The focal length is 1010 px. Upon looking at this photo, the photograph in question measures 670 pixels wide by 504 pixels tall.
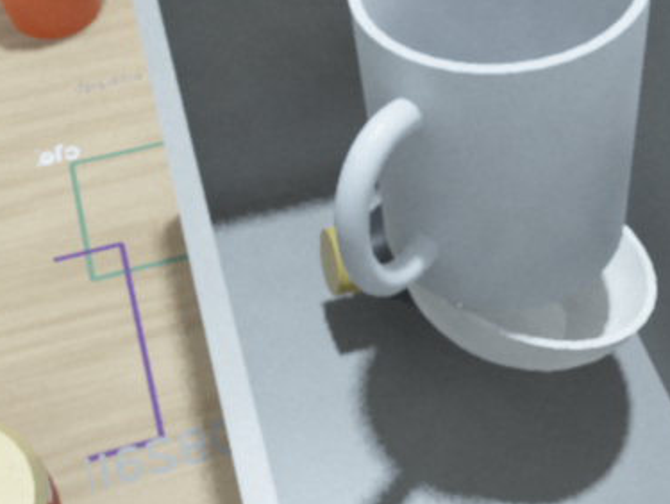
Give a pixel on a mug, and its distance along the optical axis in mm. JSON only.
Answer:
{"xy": [495, 138], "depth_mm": 286}

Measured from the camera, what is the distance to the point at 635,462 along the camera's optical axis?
17.36 inches

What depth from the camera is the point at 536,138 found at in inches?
11.27

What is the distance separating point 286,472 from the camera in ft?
1.451

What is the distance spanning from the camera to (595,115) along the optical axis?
0.288 metres

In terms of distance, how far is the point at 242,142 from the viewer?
0.485 m

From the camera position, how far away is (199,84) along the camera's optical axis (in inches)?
17.58

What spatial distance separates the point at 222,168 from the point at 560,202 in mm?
227

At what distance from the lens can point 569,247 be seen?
32.8 cm

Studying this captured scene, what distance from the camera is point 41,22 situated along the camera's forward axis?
0.583m

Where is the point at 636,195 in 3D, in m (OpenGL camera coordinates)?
(0.133, 0.025, -0.442)

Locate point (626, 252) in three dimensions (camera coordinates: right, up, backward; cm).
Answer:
(11.8, 0.0, -40.8)
